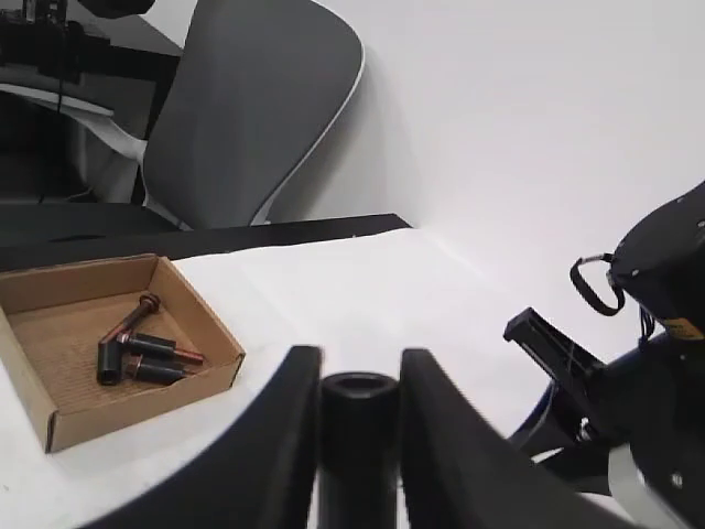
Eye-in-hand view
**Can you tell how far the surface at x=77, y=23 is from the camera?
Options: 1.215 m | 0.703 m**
1.215 m

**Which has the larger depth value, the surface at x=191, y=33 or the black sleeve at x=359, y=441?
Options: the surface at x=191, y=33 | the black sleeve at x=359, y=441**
the surface at x=191, y=33

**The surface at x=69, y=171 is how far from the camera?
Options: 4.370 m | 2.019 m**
2.019 m

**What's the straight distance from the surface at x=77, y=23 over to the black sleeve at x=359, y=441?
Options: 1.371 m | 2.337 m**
1.371 m

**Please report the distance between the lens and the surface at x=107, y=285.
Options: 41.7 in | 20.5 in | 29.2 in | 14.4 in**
20.5 in

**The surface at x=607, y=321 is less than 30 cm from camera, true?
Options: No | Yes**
No

